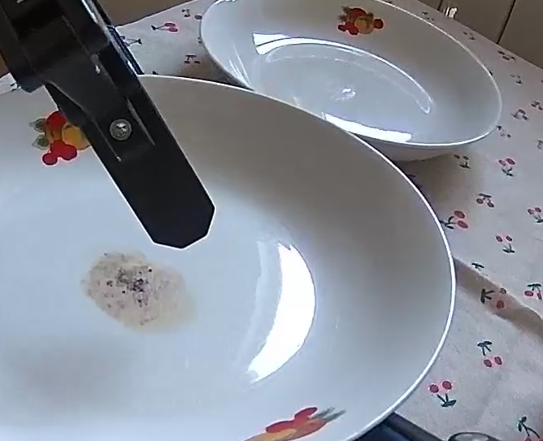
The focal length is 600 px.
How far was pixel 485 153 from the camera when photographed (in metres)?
0.350

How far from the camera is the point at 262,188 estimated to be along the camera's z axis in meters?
0.204

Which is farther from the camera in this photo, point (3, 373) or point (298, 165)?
point (298, 165)

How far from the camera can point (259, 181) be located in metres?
0.205

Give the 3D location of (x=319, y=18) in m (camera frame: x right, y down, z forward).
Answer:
(0.037, -0.137, 0.399)

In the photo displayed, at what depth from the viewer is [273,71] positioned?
365 millimetres

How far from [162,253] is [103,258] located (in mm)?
18

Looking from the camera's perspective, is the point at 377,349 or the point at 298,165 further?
the point at 298,165

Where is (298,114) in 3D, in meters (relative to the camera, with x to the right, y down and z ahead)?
(0.010, -0.036, 0.208)

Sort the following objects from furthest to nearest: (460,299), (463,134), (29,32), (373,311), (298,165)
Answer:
(463,134)
(460,299)
(298,165)
(373,311)
(29,32)

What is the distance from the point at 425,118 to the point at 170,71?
0.512ft

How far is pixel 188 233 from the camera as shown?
0.511 feet

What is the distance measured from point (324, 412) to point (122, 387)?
0.051 metres

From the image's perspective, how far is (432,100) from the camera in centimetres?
37.7

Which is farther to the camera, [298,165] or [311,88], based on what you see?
[311,88]

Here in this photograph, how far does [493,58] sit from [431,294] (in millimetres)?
369

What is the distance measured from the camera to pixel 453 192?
0.313 metres

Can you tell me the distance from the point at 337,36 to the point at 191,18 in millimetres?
101

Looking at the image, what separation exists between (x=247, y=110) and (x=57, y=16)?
0.368 feet

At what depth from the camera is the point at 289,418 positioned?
0.423ft

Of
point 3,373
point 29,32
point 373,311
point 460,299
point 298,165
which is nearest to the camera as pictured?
point 29,32

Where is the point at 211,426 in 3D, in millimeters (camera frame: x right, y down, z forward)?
(-13, 46, 131)

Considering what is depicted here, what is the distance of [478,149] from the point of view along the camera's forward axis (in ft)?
1.149
